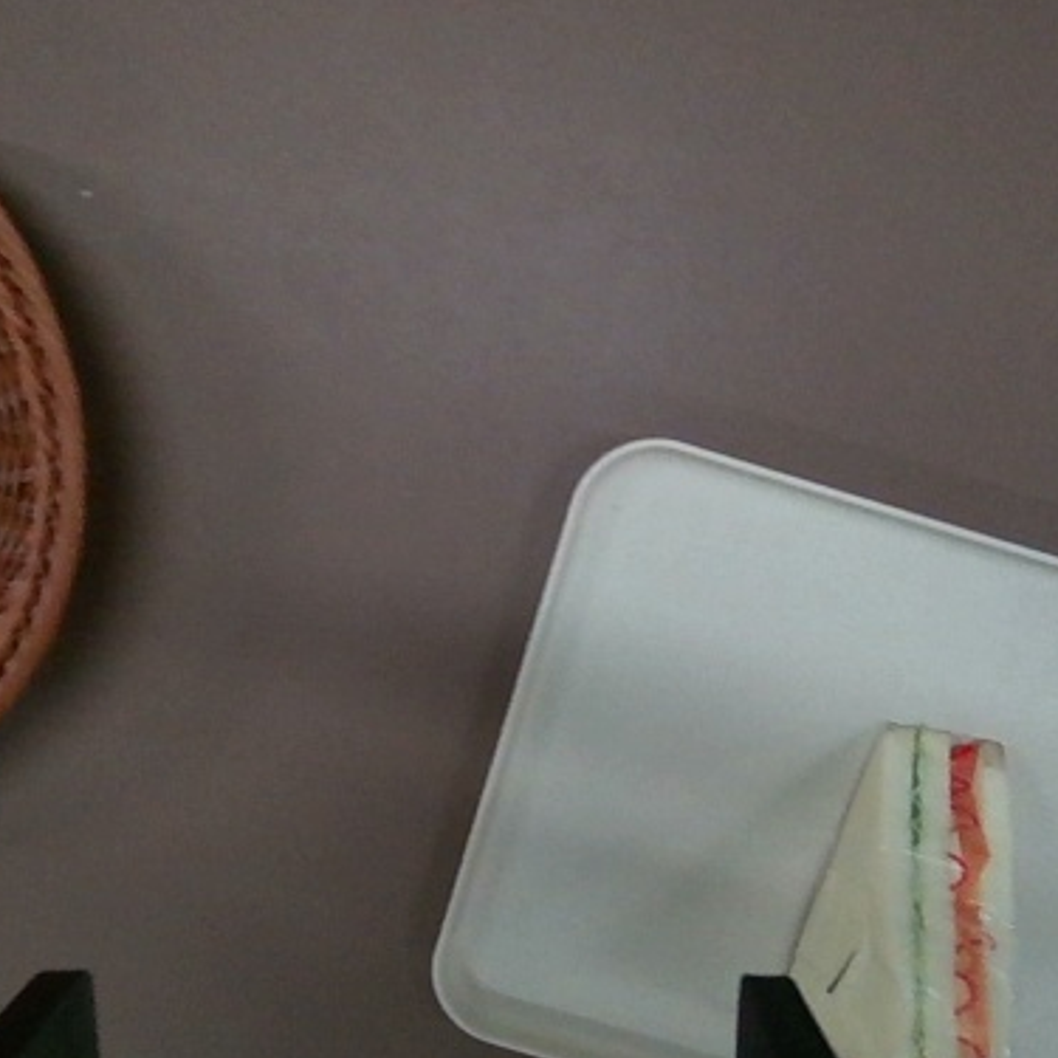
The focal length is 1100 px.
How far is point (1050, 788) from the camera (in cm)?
44.9
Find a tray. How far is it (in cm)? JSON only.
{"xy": [729, 675], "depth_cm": 44.9}
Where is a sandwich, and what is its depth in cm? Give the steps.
Location: (923, 918)
Edge pixels: (807, 912), (1012, 928)
Size in the image = sqrt((1012 - 807)^2 + (928 - 912)^2) = 206 px
True size ≈ 8.2 cm
Depth = focal length * true size / size in the image = 1100 * 8.2 / 206 = 43.8 cm
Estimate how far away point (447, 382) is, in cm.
43.6
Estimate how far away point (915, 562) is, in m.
0.44
